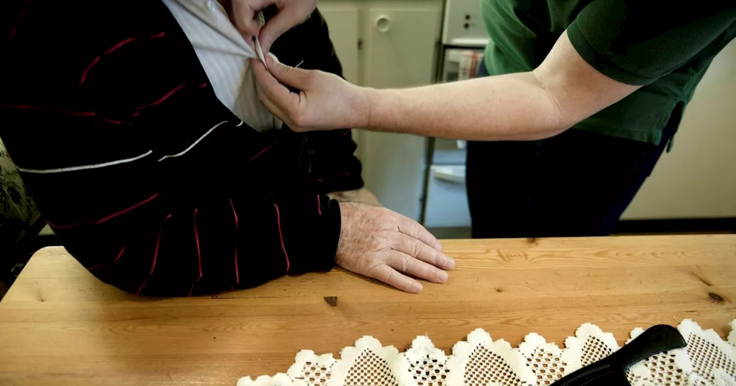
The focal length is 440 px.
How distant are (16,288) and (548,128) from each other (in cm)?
84

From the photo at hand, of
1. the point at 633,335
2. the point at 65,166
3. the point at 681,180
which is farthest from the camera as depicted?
the point at 681,180

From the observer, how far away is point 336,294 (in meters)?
0.63

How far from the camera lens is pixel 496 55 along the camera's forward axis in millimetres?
978

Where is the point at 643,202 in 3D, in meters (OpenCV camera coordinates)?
(1.15, 0.04, 1.81)

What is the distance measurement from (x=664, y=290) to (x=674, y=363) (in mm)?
130

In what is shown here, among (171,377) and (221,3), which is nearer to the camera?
(171,377)

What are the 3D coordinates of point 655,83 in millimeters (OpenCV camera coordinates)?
(500, -191, 760)

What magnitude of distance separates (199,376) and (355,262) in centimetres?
26

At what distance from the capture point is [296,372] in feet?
1.72

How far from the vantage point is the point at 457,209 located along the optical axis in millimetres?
1789

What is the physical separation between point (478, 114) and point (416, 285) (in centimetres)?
29

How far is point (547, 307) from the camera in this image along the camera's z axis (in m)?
0.62

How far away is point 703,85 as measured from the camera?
1491mm

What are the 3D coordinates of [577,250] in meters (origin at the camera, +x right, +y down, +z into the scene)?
(0.34, 0.09, 0.72)

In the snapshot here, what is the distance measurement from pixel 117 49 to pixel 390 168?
118 centimetres

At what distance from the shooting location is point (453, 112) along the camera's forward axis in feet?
2.31

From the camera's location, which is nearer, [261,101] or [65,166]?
[65,166]

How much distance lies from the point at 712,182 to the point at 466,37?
4.08ft

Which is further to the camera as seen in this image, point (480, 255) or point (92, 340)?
point (480, 255)

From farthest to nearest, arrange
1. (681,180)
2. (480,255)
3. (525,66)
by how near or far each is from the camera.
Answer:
1. (681,180)
2. (525,66)
3. (480,255)

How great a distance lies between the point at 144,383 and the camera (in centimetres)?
51

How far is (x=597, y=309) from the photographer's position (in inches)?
24.2
